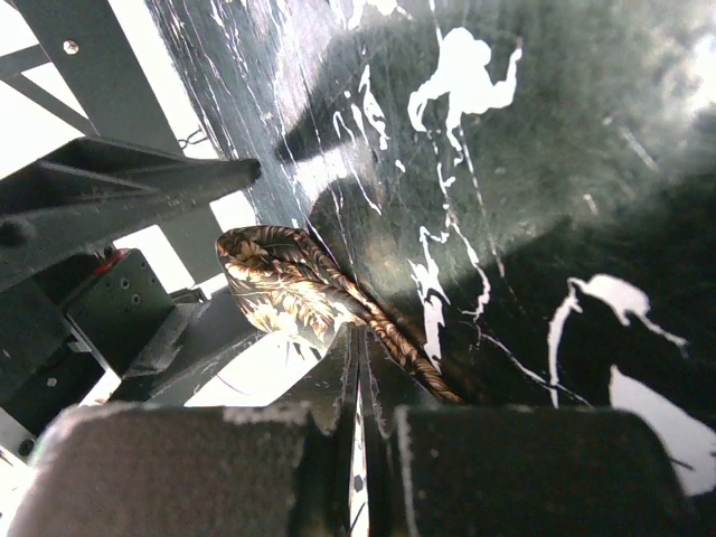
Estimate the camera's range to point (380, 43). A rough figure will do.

6 centimeters.

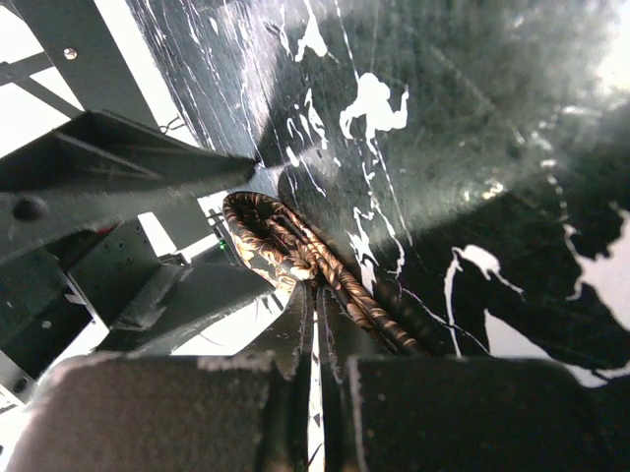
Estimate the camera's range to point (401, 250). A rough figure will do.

8 centimeters.

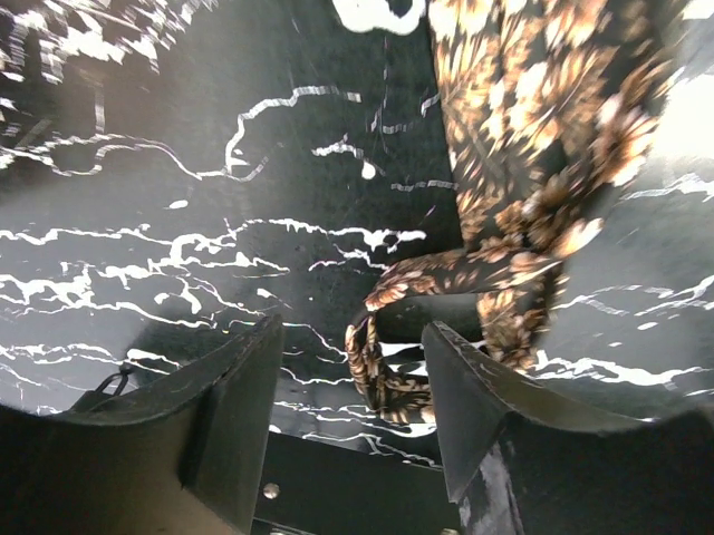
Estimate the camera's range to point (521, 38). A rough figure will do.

13 centimeters.

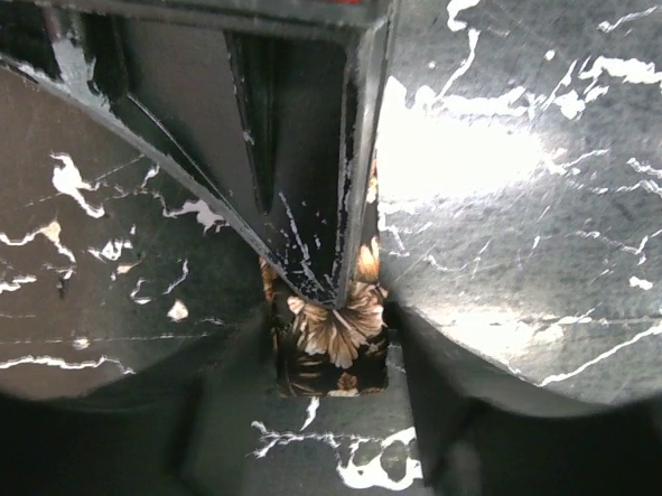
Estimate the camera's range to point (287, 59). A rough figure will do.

9 centimeters.

